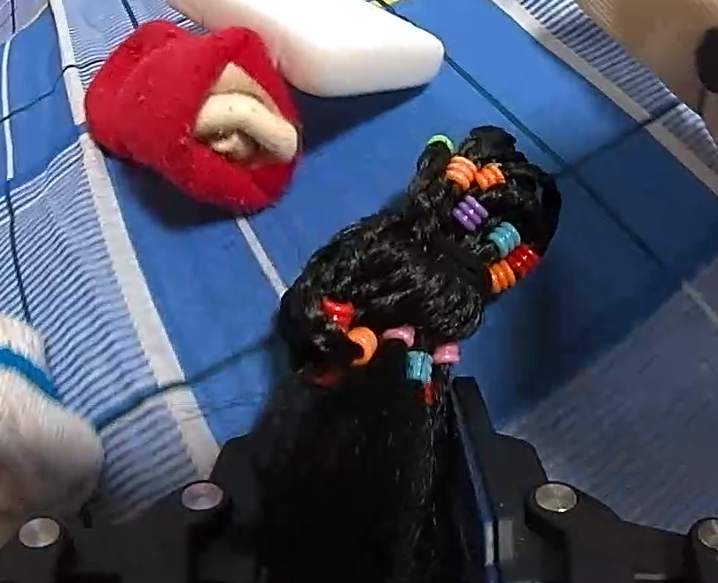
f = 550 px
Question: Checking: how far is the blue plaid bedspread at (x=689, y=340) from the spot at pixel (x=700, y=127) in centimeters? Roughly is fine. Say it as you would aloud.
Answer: Nine centimetres.

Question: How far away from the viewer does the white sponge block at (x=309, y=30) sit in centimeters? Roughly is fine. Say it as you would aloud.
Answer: Fifteen centimetres.

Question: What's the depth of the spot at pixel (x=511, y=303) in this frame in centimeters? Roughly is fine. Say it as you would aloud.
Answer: Fourteen centimetres.

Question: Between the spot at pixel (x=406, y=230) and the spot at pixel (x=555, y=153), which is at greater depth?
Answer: The spot at pixel (x=555, y=153).

